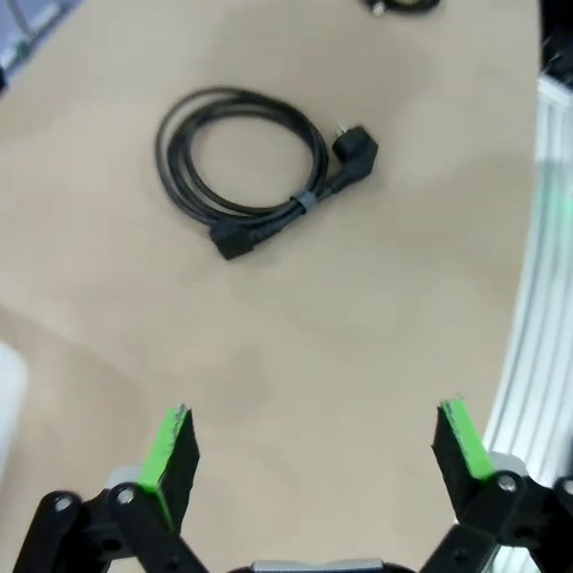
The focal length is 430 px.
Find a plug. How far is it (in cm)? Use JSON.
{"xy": [355, 146], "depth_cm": 35.9}
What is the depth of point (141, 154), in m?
0.36
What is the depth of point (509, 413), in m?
0.50
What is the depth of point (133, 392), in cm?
31.1
